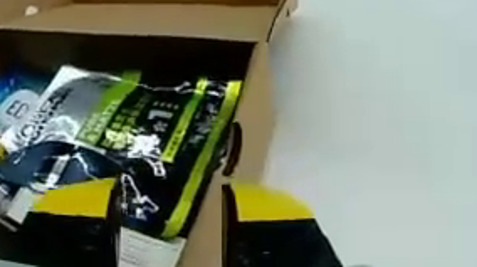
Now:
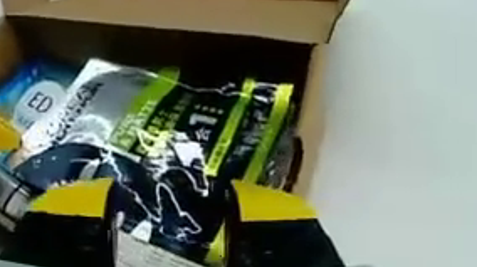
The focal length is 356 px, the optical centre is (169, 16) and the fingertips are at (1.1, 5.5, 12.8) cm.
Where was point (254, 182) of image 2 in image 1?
[208, 168]
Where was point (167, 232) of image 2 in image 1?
[128, 212]
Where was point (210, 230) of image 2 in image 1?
[167, 209]
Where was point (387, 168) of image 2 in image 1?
[340, 159]
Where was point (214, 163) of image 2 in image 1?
[170, 151]
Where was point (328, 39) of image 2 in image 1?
[268, 38]
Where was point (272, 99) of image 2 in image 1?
[223, 94]
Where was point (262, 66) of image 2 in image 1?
[212, 65]
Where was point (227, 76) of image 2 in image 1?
[183, 76]
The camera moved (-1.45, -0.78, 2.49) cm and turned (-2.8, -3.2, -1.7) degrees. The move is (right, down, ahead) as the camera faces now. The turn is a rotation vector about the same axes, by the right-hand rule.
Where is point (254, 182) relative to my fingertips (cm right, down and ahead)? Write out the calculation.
In image 1: (208, 168)
Lens distortion: too large to triangulate
Depth: about 15.7 cm
Right of the camera: about 4.2 cm
Down from the camera: about 8.1 cm
Offset = (right, down, depth) - fingertips = (4.2, 8.1, 15.7) - (1.1, 5.5, 12.8) = (3.1, 2.6, 2.9) cm
Between the fingers? no
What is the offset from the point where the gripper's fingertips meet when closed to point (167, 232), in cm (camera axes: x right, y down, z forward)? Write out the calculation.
In image 1: (128, 212)
Lens distortion: too large to triangulate
Depth: about 14.5 cm
Right of the camera: about -0.1 cm
Down from the camera: about 10.2 cm
Offset = (right, down, depth) - fingertips = (-0.1, 10.2, 14.5) - (1.1, 5.5, 12.8) = (-1.2, 4.7, 1.7) cm
Between the fingers? no
